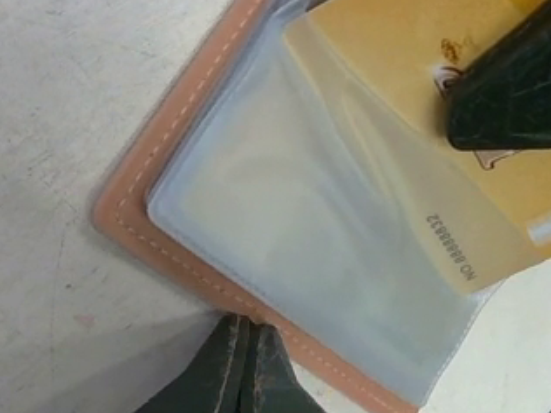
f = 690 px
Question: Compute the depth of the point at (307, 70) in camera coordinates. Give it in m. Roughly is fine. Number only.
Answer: 0.14

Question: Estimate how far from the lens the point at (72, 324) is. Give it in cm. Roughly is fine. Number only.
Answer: 13

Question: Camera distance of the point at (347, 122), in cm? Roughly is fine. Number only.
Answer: 14

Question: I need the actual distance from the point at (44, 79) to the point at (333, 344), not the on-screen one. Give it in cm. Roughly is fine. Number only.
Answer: 8

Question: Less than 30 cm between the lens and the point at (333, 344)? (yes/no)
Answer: yes

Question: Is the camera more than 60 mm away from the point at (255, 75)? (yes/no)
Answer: yes

